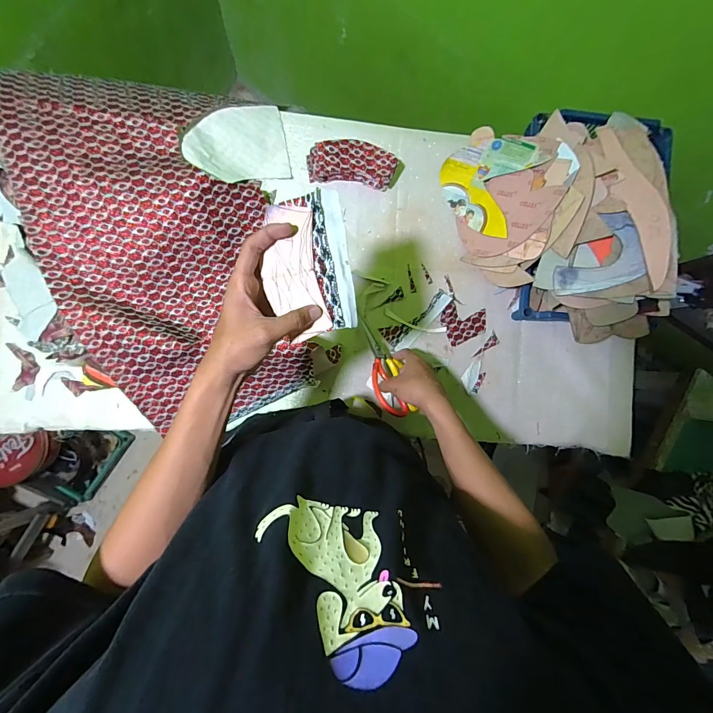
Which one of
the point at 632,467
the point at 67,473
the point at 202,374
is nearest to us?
the point at 202,374

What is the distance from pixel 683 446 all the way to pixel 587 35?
36.43 inches

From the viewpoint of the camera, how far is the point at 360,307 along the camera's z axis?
2.213ft

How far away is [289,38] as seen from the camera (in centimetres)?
104.6

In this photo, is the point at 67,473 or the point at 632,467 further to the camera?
the point at 67,473

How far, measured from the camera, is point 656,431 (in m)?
0.932

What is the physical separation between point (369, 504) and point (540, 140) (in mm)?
688

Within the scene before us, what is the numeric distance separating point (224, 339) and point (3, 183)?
517 millimetres

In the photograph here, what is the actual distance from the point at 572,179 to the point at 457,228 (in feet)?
0.647

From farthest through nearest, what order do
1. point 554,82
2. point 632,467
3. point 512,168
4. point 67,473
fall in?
point 67,473
point 632,467
point 554,82
point 512,168

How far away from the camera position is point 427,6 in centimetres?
83.1

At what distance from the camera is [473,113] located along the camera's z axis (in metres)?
0.946

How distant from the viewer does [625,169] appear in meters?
0.597

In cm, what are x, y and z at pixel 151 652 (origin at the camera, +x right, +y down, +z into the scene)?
(-10.4, 14.9, 17.7)

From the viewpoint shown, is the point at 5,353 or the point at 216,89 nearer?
the point at 5,353

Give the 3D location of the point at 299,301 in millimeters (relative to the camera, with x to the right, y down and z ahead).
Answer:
(-59, -56, 365)

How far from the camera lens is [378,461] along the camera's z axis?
379 mm

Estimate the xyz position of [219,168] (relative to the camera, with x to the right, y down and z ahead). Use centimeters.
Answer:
(-23.8, -32.6, 61.6)

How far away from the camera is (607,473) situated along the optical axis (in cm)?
95.3

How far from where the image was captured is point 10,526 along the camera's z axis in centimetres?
100.7

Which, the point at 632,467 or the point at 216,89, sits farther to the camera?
the point at 216,89

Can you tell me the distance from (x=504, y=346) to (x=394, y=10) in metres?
0.849

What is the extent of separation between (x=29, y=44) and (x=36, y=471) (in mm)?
1128
